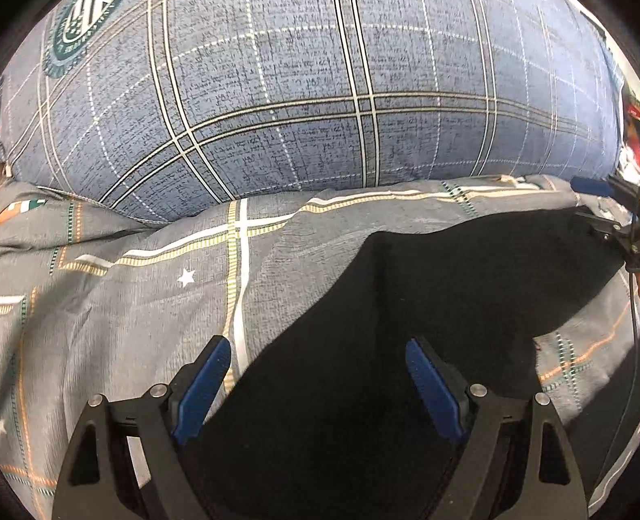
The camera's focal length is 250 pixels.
What's the depth to the spot at pixel (x=117, y=331)? Roughly is fine.
Answer:
15 centimeters
Is the large blue plaid pillow @ (x=320, y=98) out past 40 centimeters from the camera? Reply YES or NO.
Answer:
NO
Determine whether the grey patterned bed sheet @ (x=117, y=300) is located at a distance greater than 30 centimeters from the camera. Reply YES or NO.
Answer:
NO
Tell me the distance from the camera to the spot at pixel (x=308, y=192). Roughly is fine.
Answer:
23 centimeters
Between the spot at pixel (x=119, y=296) and the spot at pixel (x=293, y=374), what's closest to the camera?
Answer:
The spot at pixel (x=293, y=374)
How far are the large blue plaid pillow @ (x=320, y=98) and the grey patterned bed sheet @ (x=117, y=300) from each other? Roughly is fine.
Answer:
24 centimeters
